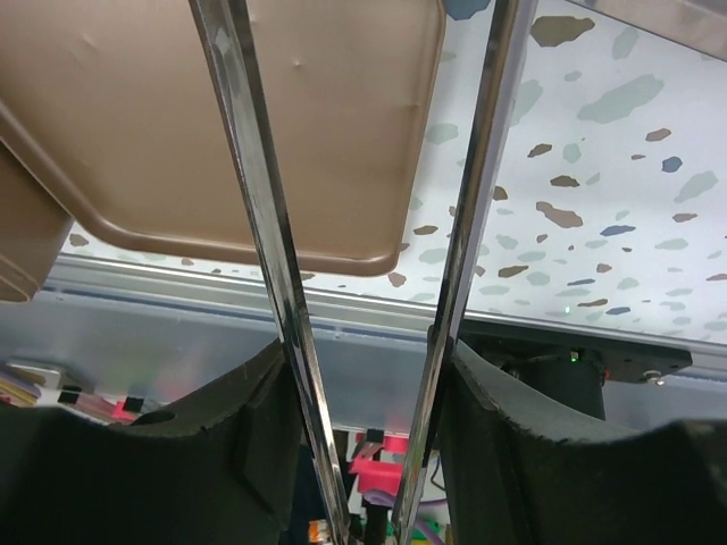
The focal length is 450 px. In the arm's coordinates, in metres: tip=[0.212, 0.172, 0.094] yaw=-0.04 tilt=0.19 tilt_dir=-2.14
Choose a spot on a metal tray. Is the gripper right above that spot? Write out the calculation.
Metal tray: pixel (109, 114)
Where the gripper would land: (388, 148)
Offset right in the image ≈ -0.121 m
Offset up in the image ≈ 0.009 m
Image right, in the arm's axes = (cos(yaw), sin(yaw)) = (cos(-0.04), sin(-0.04)) = (0.999, -0.040)
Image up, in the arm's axes = (-sin(yaw), cos(yaw)) = (0.040, 0.999)
Move = offset right × image right + offset up × image up = -0.121 × (0.999, -0.040) + 0.009 × (0.040, 0.999) = (-0.121, 0.014) m
Target = tip + move = (0.212, 0.172) + (-0.121, 0.014) = (0.091, 0.186) m
Distance to move = √((-0.121)² + 0.014²) = 0.122 m
Lined up (within 0.02 m)? 0.122 ≥ 0.02, so no
